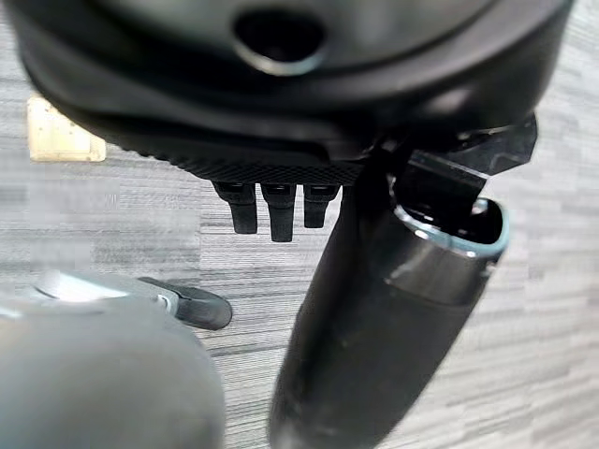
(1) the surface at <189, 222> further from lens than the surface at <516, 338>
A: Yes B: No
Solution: B
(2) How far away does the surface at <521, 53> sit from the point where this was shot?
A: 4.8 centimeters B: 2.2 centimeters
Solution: A
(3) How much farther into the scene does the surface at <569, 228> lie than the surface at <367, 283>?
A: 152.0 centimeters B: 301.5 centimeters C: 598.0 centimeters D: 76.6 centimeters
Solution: D
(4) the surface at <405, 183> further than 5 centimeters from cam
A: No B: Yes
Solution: B
